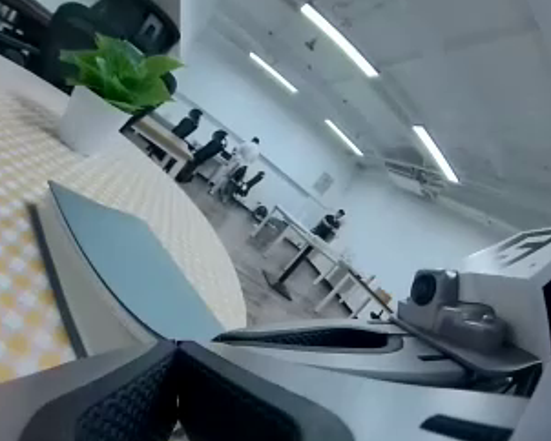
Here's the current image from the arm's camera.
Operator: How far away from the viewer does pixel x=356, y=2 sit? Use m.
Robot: 3.26
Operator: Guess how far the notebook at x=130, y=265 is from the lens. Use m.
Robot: 0.21
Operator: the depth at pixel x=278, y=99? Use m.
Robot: 5.62
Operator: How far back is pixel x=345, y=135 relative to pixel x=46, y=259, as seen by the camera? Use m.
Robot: 6.06
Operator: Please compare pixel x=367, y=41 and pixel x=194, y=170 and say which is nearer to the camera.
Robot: pixel x=194, y=170
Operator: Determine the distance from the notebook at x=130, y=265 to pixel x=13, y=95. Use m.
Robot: 0.43
